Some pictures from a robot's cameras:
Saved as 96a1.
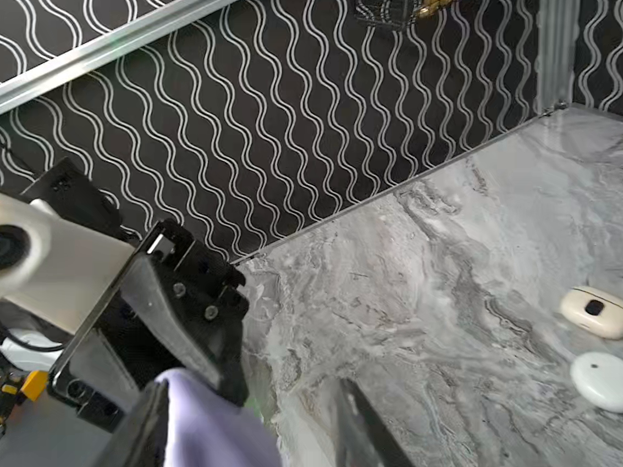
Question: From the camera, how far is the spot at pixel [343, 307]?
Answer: 0.540 meters

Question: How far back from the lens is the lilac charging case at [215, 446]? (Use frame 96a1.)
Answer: 0.108 meters

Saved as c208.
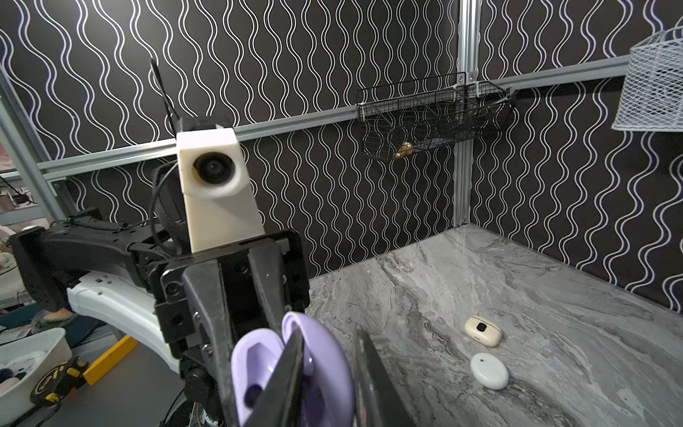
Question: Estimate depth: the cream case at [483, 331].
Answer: 0.417 meters

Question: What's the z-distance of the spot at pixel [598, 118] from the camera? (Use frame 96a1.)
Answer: 0.688 meters

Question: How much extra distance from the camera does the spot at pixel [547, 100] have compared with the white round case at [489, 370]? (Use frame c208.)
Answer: 0.196 meters

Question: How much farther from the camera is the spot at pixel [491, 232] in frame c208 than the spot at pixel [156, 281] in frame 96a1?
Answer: 0.595 meters

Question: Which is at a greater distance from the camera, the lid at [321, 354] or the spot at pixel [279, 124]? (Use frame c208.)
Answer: the spot at pixel [279, 124]

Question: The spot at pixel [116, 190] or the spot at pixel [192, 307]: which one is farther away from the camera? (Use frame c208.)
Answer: the spot at pixel [116, 190]

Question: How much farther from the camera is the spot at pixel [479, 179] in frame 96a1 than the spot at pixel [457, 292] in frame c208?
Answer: 0.120 meters

